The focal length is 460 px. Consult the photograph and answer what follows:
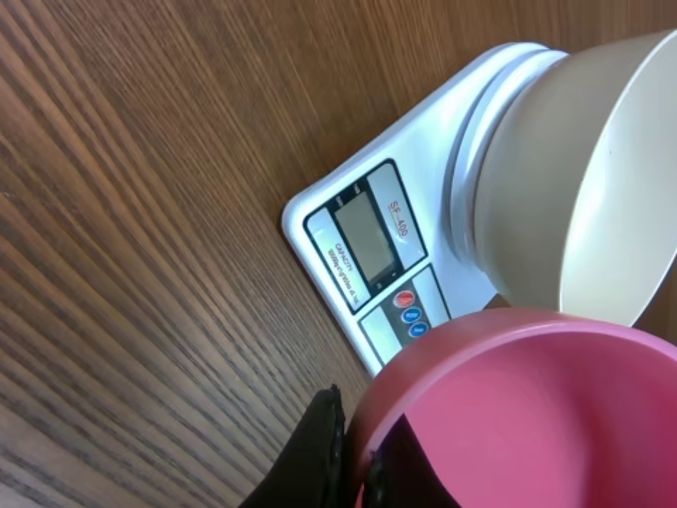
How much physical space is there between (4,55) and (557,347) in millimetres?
176

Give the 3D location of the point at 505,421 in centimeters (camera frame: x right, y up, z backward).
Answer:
(3.7, -3.7, -9.9)

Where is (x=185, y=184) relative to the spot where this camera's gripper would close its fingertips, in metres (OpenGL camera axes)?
(-0.065, 0.062, -0.094)

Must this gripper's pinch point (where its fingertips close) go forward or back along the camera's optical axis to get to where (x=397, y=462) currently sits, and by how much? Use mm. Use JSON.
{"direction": "back", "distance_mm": 30}

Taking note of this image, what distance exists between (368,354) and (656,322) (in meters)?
0.584

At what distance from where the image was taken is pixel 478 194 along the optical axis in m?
0.228

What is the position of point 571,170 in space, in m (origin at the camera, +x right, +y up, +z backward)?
(0.092, 0.033, -0.176)

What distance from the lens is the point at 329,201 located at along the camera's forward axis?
0.212 metres

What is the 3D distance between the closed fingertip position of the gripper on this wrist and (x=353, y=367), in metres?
0.194

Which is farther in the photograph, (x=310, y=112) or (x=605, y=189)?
(x=605, y=189)

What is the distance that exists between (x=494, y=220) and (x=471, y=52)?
0.361 feet

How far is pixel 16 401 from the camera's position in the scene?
0.178m

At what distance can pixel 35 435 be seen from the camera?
186mm

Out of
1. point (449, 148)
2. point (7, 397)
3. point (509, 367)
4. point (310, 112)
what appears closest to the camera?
point (509, 367)

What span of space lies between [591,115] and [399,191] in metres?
0.091

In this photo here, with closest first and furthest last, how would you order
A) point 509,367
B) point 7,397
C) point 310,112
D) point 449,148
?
point 509,367, point 7,397, point 310,112, point 449,148

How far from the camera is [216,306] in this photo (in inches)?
8.51

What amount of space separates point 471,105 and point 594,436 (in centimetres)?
18.7

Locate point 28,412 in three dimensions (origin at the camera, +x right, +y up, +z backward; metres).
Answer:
(-0.121, -0.062, -0.182)

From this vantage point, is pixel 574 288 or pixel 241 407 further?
pixel 574 288

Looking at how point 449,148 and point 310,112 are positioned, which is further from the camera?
point 449,148

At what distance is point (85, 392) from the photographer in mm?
193

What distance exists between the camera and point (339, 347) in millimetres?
273

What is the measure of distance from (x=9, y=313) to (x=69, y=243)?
3.2 centimetres

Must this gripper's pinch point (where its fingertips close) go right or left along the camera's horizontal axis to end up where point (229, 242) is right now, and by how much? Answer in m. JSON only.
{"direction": "left", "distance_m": 0.052}

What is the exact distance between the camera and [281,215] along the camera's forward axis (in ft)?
0.723

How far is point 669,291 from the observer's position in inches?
25.02
